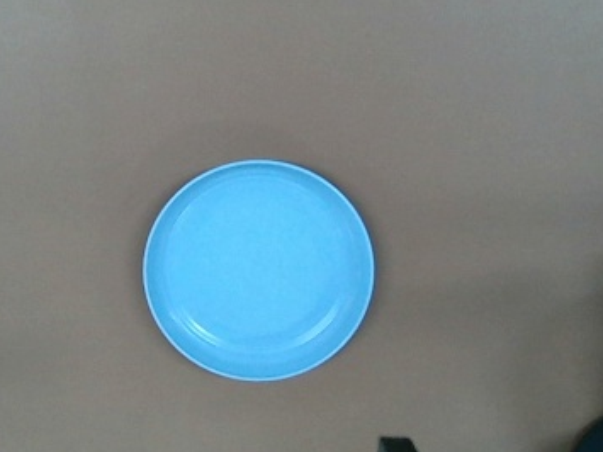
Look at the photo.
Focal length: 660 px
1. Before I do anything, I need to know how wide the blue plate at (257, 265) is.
19.6cm
